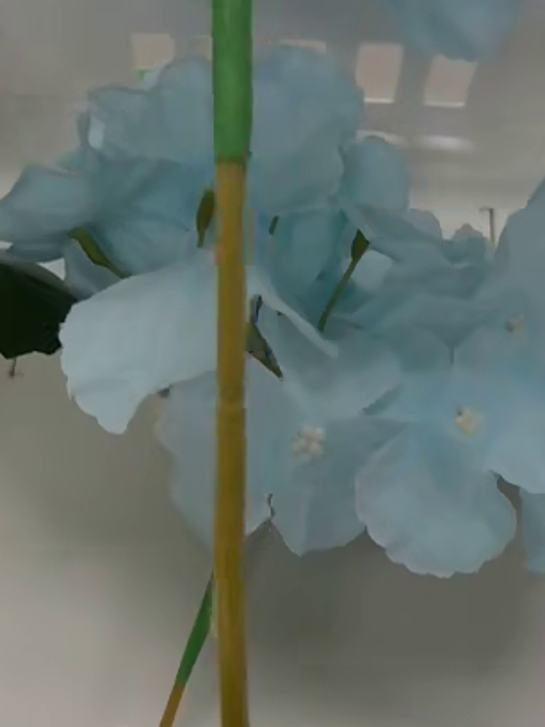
Does the camera see the spot at pixel 29,562 from a shorter distance than the blue flower @ 378,401?
No.
I'm trying to figure out if the spot at pixel 41,22 or the spot at pixel 487,305 is closer to the camera. Which?
The spot at pixel 487,305.
Distance of the spot at pixel 424,266 from the lens?
15.2 cm.
Is the spot at pixel 285,407 nearer the camera than the spot at pixel 355,644, or is it the reverse?
The spot at pixel 285,407.
Depth reading at the spot at pixel 433,562?
13.6 cm.
Based on this photo, what's the distance between the blue flower @ 378,401 and the spot at pixel 285,407?
1.9 cm.
